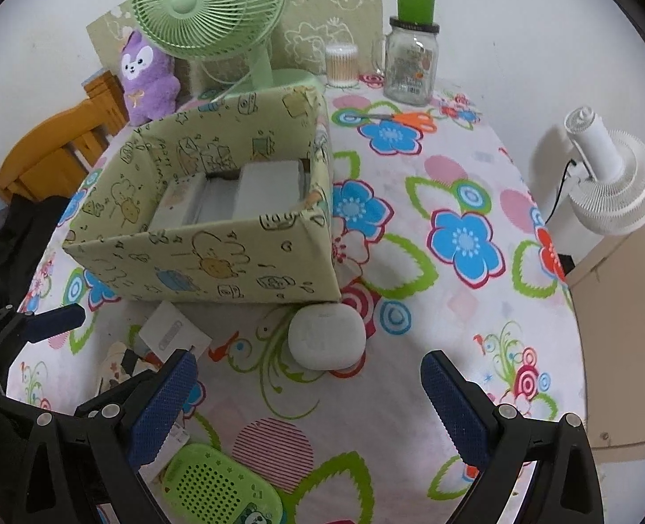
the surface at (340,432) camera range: 15.7 cm
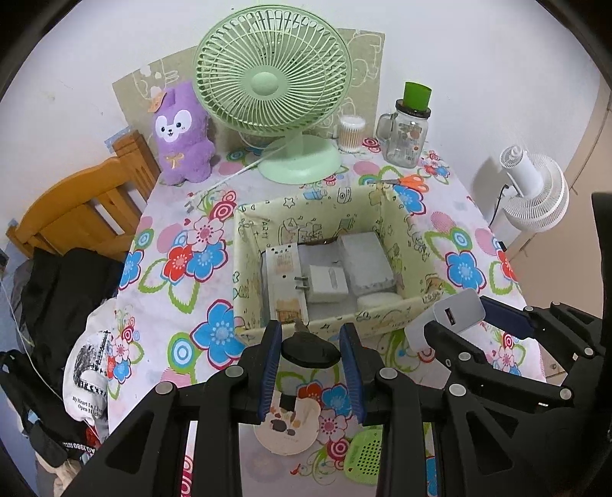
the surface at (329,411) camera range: 23.2 cm
